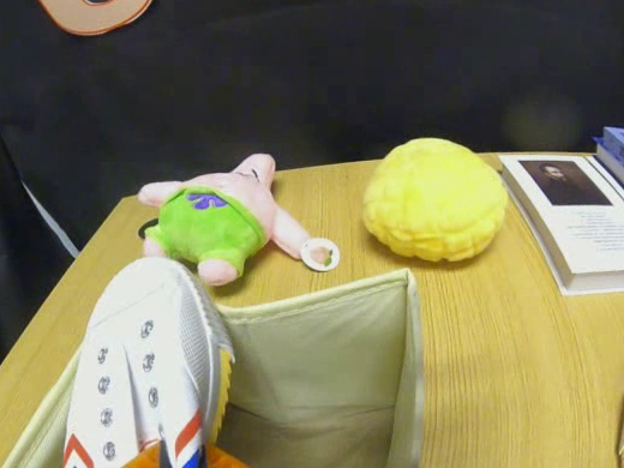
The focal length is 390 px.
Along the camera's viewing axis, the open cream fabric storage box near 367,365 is 0.243m out.
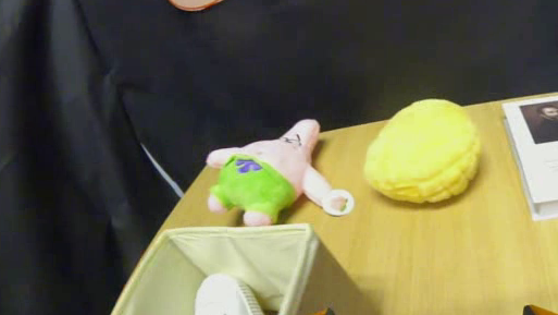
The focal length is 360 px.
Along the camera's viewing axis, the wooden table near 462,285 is 0.319m out.
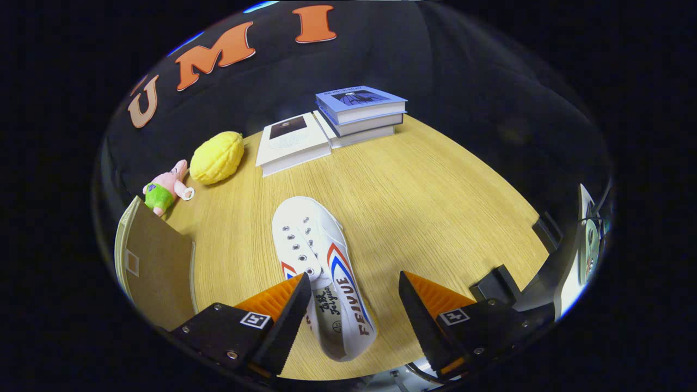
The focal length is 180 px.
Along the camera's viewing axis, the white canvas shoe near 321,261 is 0.170m out.
